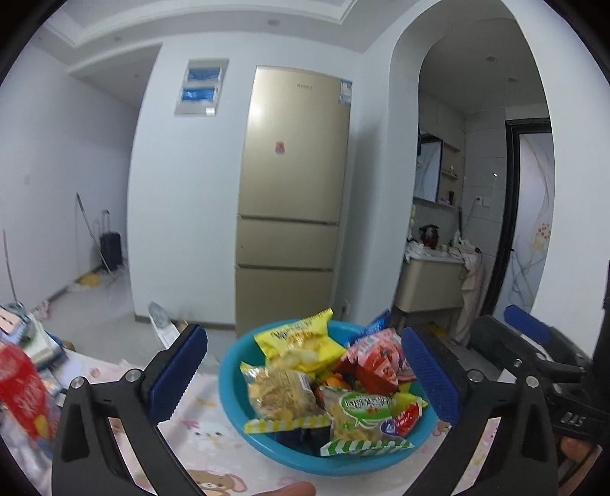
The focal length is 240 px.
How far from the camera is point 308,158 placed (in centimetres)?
108.5

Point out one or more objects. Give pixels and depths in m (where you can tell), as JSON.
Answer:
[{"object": "blue bowl", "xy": [233, 397], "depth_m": 0.254}, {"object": "table", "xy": [214, 431], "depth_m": 0.269}, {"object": "gold fridge", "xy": [294, 198], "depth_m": 1.125}, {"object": "red bag", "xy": [23, 385]}, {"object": "dark suitcase", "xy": [111, 248], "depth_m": 2.269}]

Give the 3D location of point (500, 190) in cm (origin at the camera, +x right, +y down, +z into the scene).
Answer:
(169.4, -57.0, 144.5)

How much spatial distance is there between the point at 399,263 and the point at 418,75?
1.329m

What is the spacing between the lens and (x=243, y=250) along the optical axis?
1.146 metres

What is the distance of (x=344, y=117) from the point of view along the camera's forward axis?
1056 millimetres

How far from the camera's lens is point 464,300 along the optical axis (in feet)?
5.343

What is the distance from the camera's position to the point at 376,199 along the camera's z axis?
1322mm

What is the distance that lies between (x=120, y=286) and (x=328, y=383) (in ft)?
9.151

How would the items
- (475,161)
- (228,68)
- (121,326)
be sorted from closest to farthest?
(228,68) < (121,326) < (475,161)

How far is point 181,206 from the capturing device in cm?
147.1

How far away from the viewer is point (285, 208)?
1131 millimetres

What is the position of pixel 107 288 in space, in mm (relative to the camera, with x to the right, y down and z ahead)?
(-2222, 360, 1921)

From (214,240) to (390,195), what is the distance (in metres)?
1.214

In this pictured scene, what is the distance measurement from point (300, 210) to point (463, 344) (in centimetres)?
198.4

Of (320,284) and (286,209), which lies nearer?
(286,209)

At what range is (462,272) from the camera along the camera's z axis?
156.0 cm

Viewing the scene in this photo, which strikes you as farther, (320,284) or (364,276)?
(364,276)
